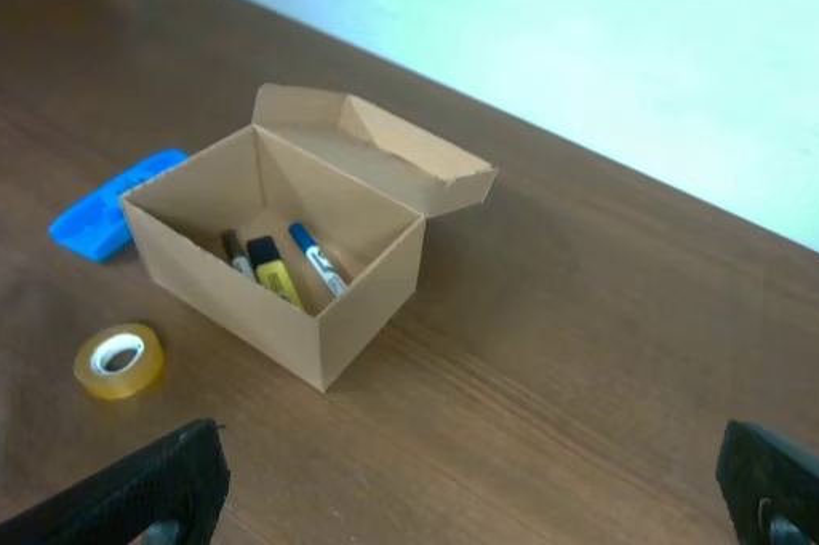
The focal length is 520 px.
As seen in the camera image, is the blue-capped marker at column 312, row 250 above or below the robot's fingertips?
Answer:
Above
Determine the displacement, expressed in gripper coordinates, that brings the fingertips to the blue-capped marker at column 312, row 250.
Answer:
Left by 16.0 cm / down by 13.1 cm / forward by 38.1 cm
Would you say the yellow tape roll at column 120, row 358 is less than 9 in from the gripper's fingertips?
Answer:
No
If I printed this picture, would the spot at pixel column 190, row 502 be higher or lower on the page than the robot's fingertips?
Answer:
Lower
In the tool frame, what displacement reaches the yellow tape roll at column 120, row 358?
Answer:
Left by 28.3 cm / down by 17.2 cm / forward by 26.2 cm
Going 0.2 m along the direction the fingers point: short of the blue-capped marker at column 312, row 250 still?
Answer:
Yes
